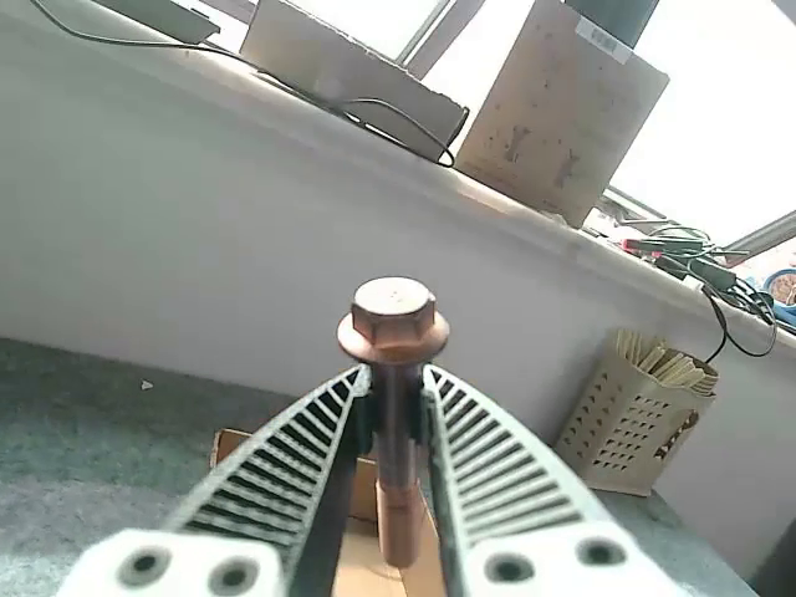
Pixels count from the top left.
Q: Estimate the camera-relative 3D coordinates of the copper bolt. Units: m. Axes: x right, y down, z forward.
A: -0.001, 0.016, 0.118
